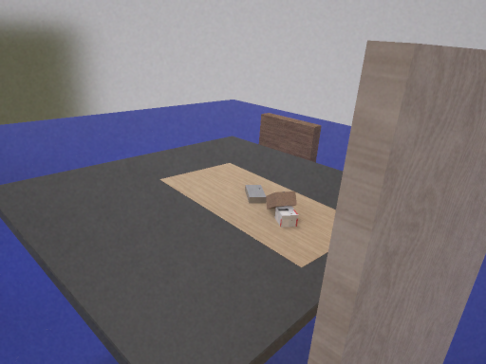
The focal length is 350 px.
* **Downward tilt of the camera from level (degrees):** 23
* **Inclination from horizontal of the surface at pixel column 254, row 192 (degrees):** 1
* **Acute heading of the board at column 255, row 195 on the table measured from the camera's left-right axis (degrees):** 83
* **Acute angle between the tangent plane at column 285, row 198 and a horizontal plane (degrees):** 58
